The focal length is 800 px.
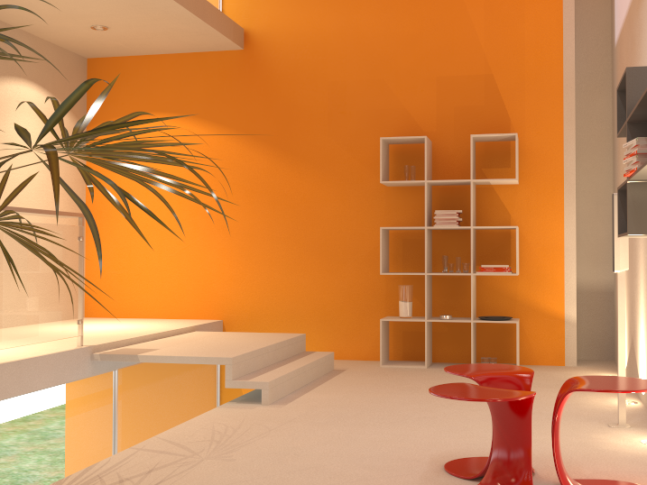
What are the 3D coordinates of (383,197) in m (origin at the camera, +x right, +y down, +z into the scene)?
(0.55, -0.41, 7.35)

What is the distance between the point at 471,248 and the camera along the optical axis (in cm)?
673

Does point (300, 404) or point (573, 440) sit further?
point (300, 404)

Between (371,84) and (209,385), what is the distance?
3.18 metres

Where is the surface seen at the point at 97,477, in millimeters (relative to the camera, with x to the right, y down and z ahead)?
(-972, 1016, 3534)

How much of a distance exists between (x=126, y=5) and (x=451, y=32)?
283 centimetres

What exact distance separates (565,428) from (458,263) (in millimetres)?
2611

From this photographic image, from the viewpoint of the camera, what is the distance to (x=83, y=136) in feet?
7.30

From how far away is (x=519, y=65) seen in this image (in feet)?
23.1

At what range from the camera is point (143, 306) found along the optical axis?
7964 millimetres

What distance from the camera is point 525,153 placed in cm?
702

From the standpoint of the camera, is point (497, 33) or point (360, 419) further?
point (497, 33)

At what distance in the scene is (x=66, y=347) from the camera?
5.45 metres

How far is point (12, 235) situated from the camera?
3.66m

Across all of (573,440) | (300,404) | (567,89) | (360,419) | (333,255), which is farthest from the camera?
(333,255)

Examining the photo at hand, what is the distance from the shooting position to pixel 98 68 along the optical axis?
26.7 feet

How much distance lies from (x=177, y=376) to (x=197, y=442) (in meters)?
2.78

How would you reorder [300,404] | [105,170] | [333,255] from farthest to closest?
[105,170] > [333,255] > [300,404]

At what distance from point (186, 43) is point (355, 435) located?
4615 mm

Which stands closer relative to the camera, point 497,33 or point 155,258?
point 497,33

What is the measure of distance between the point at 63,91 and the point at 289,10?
2.29 meters

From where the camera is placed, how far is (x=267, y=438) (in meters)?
4.23

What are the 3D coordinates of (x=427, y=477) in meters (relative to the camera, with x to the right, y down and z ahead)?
(0.45, 1.02, 3.45)
